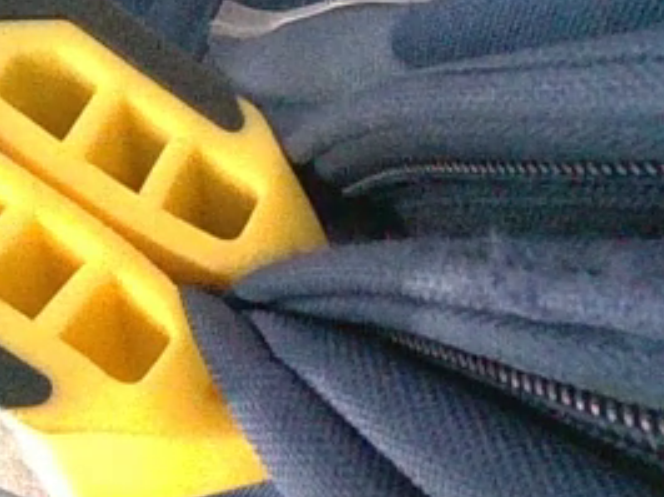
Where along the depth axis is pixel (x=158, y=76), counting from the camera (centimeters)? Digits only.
13.3
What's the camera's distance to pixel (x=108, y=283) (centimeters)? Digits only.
12.0
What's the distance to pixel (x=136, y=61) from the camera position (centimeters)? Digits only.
13.3
